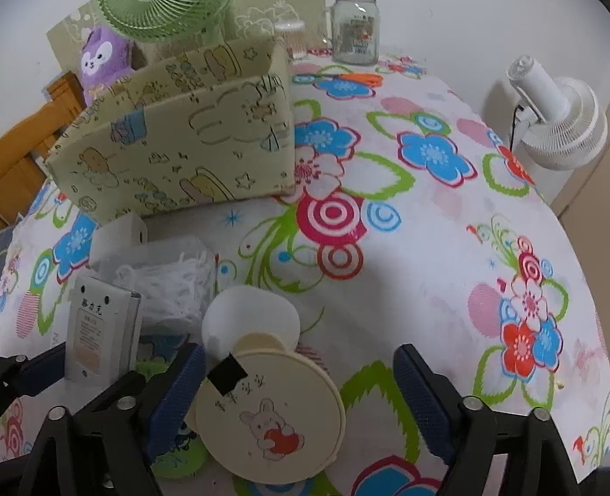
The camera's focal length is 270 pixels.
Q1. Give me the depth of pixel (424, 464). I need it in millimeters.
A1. 101mm.

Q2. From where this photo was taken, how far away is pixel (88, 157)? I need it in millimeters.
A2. 138mm.

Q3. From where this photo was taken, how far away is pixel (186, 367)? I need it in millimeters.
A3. 90mm.

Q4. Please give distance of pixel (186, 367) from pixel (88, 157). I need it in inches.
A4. 6.4in.

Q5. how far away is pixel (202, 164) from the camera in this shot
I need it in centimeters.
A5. 16.8cm.

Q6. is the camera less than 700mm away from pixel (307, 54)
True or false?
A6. True.

